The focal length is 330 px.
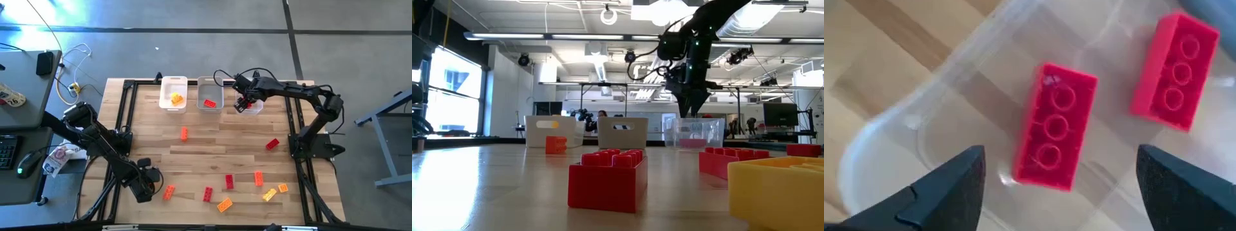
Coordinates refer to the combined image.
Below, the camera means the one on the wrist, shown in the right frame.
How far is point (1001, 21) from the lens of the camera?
0.622ft

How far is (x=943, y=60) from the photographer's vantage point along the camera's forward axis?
0.606 ft

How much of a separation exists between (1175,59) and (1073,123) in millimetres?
75

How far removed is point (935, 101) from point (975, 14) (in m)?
0.06

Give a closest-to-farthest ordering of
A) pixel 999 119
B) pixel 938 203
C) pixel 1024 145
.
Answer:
pixel 938 203
pixel 1024 145
pixel 999 119

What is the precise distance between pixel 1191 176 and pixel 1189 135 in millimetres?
159

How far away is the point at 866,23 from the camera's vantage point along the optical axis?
174 mm

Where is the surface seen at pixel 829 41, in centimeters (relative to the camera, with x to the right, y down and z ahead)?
(-10.7, -4.0, 17.1)

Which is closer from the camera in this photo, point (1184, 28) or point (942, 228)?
point (942, 228)

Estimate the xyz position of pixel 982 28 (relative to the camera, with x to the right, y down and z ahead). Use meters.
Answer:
(-0.028, -0.051, 0.188)

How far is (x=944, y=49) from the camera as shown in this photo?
184mm

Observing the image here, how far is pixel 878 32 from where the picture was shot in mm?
176

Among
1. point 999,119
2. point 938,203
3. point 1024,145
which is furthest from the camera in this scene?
point 999,119

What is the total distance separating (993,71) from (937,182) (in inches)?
4.78

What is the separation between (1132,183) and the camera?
0.22 m

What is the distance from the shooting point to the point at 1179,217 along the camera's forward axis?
0.265ft

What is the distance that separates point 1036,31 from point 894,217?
0.501ft

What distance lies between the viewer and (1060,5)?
0.20 m

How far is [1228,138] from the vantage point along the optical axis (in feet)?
0.76

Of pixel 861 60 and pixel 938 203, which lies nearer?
pixel 938 203

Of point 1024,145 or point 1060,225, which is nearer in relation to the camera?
point 1024,145

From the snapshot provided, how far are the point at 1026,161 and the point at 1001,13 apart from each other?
8.8 centimetres

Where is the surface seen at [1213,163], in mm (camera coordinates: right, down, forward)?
(130, 34, 230)
